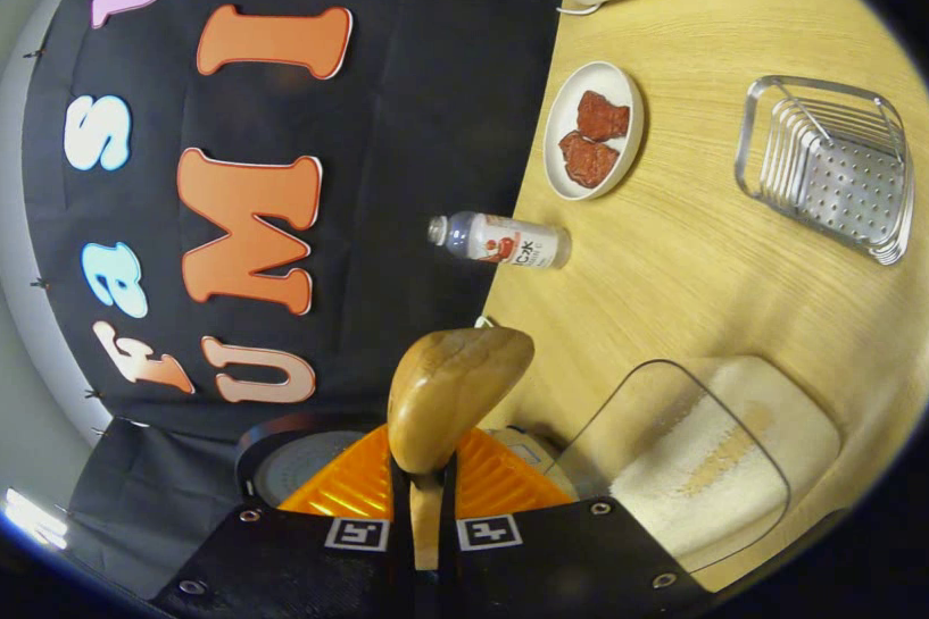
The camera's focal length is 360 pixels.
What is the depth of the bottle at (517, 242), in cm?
46.4
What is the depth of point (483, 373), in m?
0.090
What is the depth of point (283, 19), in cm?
47.5
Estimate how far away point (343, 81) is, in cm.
54.7
